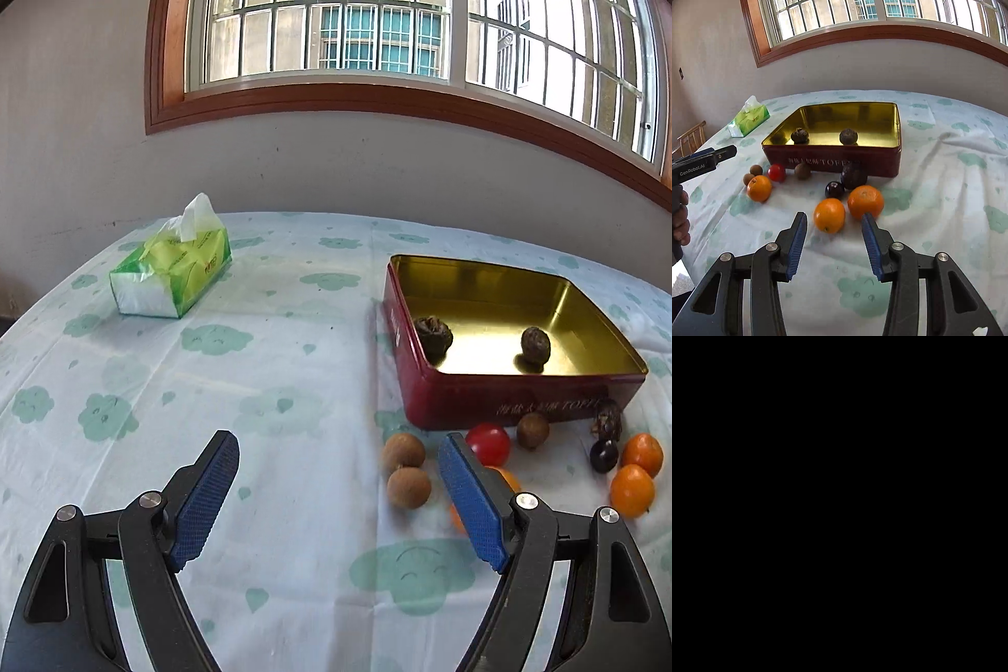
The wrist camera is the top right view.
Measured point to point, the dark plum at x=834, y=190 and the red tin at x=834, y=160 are 5 centimeters apart.
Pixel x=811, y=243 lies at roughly 17 centimeters from the camera.
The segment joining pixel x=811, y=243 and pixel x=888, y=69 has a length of 69 centimeters.
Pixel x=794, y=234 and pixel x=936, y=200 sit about 18 centimeters from each other.
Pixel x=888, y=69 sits 57 centimeters from the camera.
